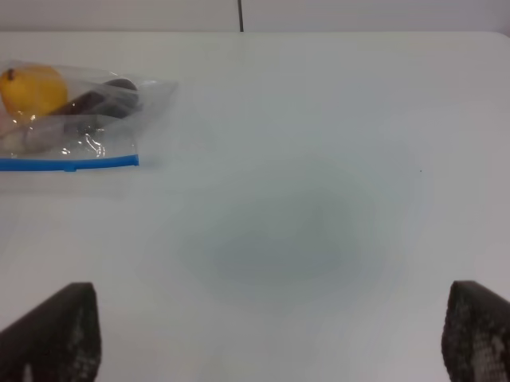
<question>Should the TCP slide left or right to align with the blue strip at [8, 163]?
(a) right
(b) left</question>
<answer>b</answer>
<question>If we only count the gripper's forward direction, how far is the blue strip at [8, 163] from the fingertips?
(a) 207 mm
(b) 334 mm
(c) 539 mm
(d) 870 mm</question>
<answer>b</answer>
